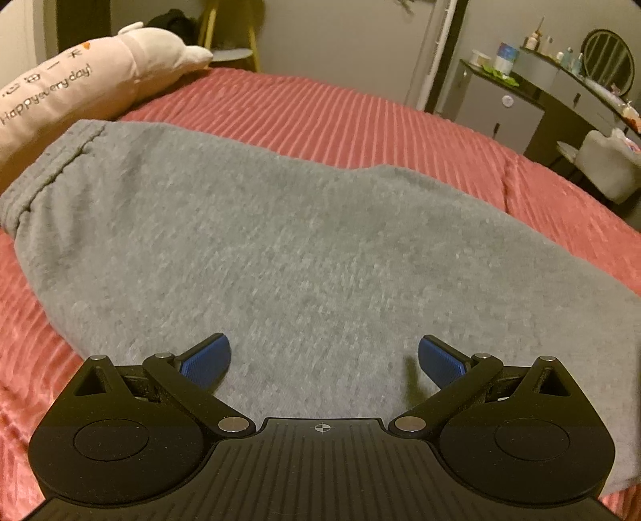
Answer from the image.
Work out how far the dresser @ column 521, row 104 is from the camera's viewpoint. No need to be exact.
=> ~101 centimeters
What depth would a depth sensor at the camera report for the red ribbed bedspread @ column 360, row 120? No need to be exact.
=> ~38 centimeters
Quick one: the yellow side table @ column 232, row 55 or the spot at column 547, row 220, which is farther out from the camera?
=> The yellow side table @ column 232, row 55
The red ribbed bedspread @ column 360, row 120 and the dresser @ column 521, row 104: distance? No need to be exact.
=> ~119 centimeters
Who's farther from the camera here, the spot at column 470, row 50 or the spot at column 257, row 349?
=> The spot at column 470, row 50
